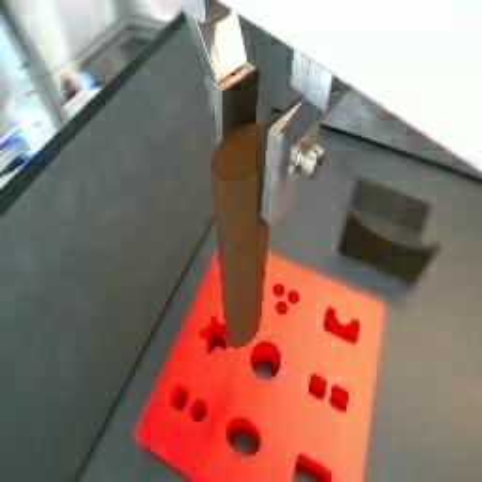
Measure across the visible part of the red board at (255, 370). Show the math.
Real size ≈ 23.6 cm
Edge pixels: (170, 359), (374, 386)
Size in the image = √((374 − 170)² + (386 − 359)²) = 206 px
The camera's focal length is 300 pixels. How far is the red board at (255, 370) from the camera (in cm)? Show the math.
Depth = focal length × real size / size in the image = 300 × 23.6 / 206 = 34.4 cm
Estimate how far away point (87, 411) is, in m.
0.35
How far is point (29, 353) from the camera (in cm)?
32.1
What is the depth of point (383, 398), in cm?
37.1
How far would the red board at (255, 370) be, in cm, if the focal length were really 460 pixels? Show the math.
Depth = focal length × real size / size in the image = 460 × 23.6 / 206 = 52.7 cm
